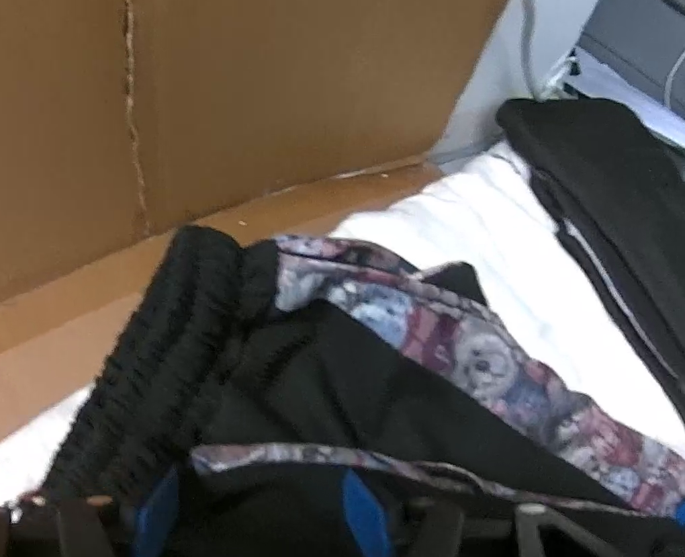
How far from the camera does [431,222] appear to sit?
11.46 inches

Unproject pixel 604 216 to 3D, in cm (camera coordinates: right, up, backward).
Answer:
(19.4, 5.2, -32.9)

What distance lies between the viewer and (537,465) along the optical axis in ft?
0.732

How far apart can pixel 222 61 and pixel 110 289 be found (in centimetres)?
13.8

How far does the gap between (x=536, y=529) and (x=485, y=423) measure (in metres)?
0.149

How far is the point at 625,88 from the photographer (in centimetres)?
64.4

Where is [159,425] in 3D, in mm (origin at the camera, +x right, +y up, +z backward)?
(-66, -52, -165)

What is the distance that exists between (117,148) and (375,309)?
13.9 cm

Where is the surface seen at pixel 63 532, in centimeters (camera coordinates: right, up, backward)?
(-4.8, -4.4, -6.9)

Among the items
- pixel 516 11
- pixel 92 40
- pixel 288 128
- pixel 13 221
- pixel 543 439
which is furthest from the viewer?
pixel 516 11

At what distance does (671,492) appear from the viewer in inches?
9.15

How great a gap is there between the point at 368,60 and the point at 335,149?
7.0cm

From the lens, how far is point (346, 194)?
1.100 feet

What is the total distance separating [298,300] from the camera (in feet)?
0.639

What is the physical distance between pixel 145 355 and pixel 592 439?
220 mm

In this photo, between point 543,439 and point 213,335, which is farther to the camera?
point 543,439

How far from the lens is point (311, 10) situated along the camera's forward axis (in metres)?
0.208

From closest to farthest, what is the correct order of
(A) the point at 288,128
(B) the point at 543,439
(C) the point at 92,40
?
(C) the point at 92,40
(B) the point at 543,439
(A) the point at 288,128

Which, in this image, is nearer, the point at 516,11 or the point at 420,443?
the point at 420,443

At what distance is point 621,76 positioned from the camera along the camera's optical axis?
689 mm

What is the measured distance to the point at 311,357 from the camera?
19.9cm

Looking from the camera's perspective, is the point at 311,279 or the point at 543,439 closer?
the point at 311,279
